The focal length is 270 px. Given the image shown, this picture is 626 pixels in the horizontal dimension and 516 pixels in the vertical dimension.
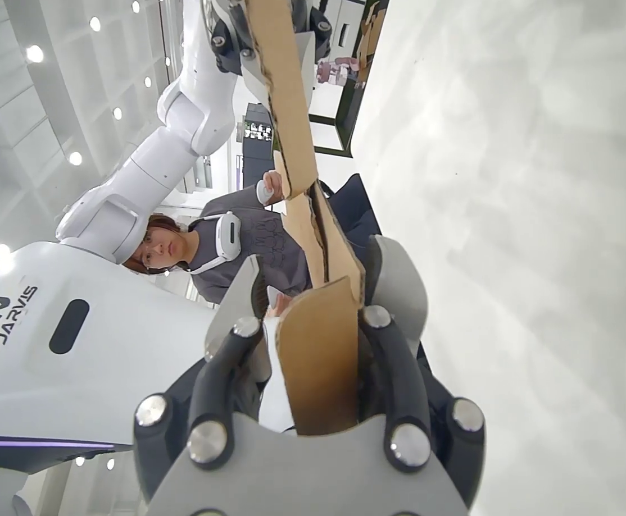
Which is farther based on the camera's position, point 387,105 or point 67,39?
point 67,39

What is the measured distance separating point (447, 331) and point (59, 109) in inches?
233.16

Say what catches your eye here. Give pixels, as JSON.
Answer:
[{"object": "carton", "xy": [287, 113]}]

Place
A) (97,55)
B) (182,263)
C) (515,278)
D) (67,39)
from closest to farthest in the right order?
(515,278) < (182,263) < (67,39) < (97,55)

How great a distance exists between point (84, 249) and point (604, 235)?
636 millimetres

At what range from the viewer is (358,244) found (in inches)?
33.05

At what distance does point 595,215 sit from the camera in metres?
0.161

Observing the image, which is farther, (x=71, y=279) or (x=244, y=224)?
(x=244, y=224)

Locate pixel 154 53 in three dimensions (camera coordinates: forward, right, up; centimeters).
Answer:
(556.5, -349.2, 449.4)

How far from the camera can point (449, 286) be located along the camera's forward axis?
309 millimetres

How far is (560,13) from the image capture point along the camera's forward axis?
17.3 centimetres

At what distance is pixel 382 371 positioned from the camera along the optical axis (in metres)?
0.075

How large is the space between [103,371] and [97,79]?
6.277 meters

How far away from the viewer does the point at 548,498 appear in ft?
0.579

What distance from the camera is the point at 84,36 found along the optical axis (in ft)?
12.891

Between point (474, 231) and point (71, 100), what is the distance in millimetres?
6039

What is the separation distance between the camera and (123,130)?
5225mm

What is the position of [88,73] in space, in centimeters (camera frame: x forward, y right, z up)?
(418.3, -377.9, 309.9)
